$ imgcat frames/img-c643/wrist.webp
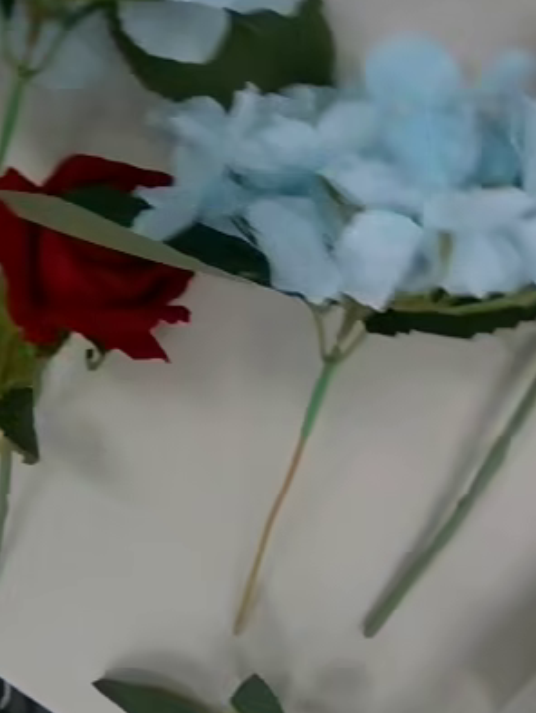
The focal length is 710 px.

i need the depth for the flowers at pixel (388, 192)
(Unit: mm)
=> 189
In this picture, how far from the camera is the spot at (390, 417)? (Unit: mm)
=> 312
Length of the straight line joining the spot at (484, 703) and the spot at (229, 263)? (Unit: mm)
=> 255
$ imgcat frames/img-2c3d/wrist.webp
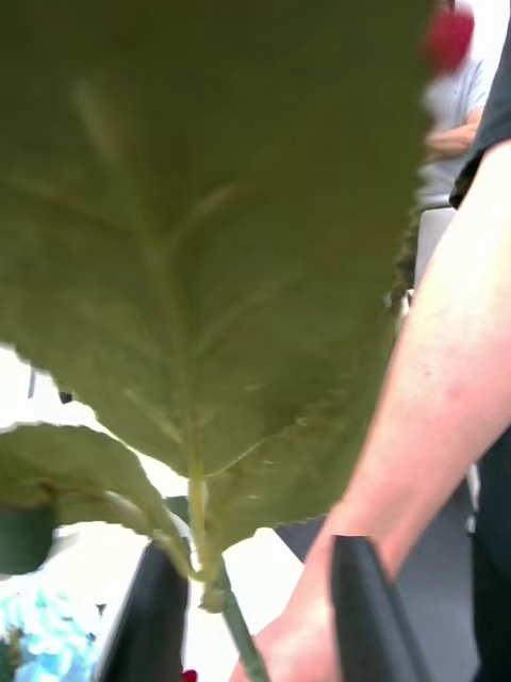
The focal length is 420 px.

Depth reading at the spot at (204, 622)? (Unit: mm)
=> 483
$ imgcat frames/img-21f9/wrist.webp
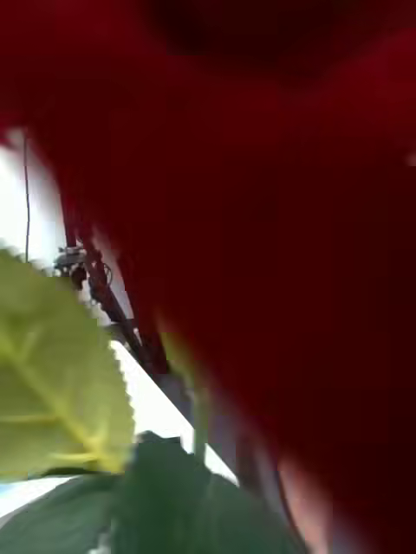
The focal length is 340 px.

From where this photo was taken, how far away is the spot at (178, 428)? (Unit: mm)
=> 702
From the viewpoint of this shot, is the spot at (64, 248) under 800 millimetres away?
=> No.
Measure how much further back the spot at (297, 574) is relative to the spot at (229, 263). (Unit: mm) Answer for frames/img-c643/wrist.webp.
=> 116
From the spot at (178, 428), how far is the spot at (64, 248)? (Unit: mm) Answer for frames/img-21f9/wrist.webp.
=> 732
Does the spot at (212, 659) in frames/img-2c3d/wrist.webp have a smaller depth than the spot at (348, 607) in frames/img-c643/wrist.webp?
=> No.
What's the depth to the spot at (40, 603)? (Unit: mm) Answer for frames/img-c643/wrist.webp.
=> 393
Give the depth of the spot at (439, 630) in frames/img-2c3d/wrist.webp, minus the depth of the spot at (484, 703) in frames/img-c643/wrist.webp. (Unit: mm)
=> 774
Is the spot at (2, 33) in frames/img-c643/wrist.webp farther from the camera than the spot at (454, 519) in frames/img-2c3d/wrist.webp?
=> No.
